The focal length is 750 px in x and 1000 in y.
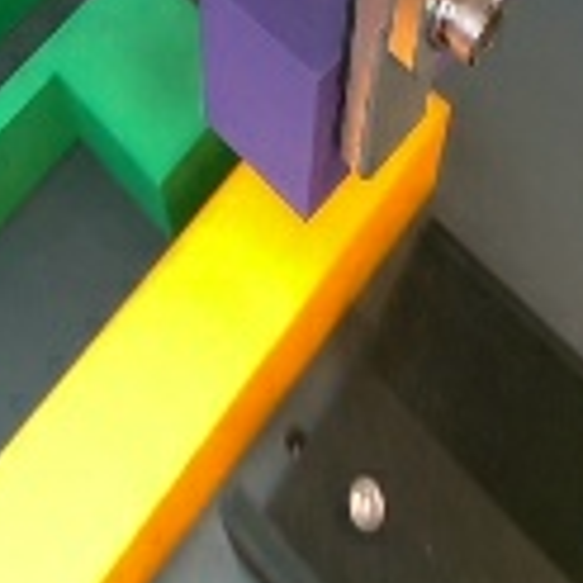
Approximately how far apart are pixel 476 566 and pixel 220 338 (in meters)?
0.085

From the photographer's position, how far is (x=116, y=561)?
185 millimetres

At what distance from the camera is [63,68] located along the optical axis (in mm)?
239

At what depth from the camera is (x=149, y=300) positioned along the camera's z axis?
0.672 ft

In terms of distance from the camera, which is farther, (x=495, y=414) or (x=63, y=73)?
(x=63, y=73)

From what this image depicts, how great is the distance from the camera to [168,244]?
0.252 metres

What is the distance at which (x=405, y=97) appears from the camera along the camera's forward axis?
12.7cm

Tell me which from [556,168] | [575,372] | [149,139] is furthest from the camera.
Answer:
[556,168]

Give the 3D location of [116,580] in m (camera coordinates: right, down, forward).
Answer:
(-0.045, 0.055, 0.193)

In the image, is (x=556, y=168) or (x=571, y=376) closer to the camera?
(x=571, y=376)

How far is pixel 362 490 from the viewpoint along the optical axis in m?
0.214

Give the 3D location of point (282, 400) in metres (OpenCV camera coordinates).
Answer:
(-0.003, 0.025, 0.234)

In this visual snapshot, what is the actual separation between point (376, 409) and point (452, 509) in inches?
1.18

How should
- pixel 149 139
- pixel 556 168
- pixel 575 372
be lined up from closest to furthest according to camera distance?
pixel 575 372, pixel 149 139, pixel 556 168

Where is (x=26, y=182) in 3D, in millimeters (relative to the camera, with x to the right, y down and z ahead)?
(-92, -29, 254)

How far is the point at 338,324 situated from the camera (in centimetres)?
24.3

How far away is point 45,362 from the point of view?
0.785 ft

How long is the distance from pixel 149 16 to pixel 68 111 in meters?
0.038

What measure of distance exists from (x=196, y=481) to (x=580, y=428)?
0.102 metres

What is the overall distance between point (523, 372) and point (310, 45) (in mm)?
110

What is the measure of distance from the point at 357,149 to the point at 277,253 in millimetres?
84

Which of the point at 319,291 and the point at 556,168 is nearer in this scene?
the point at 319,291

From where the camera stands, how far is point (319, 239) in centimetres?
21.0
